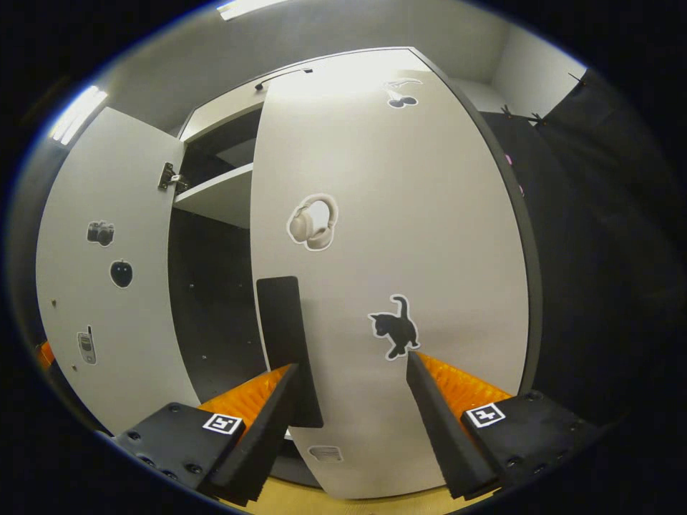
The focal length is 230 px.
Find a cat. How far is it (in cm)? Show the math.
Pixel: (395, 325)
Edge pixels: (373, 334), (413, 321)
Apparent size = sqrt((413 - 373)^2 + (334 - 321)^2) = 42 px
Actual size: about 3.5 cm
Depth = focal length * actual size / apparent size = 230 * 3.5 / 42 = 19.2 cm
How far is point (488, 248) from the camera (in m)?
0.171
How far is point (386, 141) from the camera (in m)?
0.200
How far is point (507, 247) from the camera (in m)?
0.168
